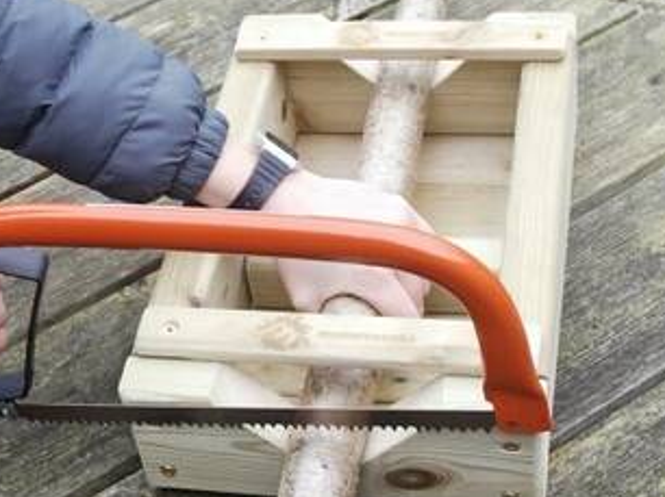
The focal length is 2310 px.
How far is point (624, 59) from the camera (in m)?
1.823
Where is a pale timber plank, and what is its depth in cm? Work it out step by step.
Location: (309, 337)
Edges: (140, 328), (479, 354)
Size in the image = √((479 − 140)² + (354 − 328)²) = 340 px
Actual size ≈ 21.6 cm
Depth = focal length × actual size / size in the image = 2310 × 21.6 / 340 = 146.8 cm
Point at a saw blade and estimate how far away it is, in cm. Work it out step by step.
Location: (259, 415)
Edges: (3, 411), (494, 419)
Size in the image = √((494 − 3)² + (419 − 411)²) = 491 px
Actual size ≈ 31.1 cm
Depth = focal length × actual size / size in the image = 2310 × 31.1 / 491 = 146.3 cm
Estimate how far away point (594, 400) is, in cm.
156.0
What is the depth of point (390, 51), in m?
1.712
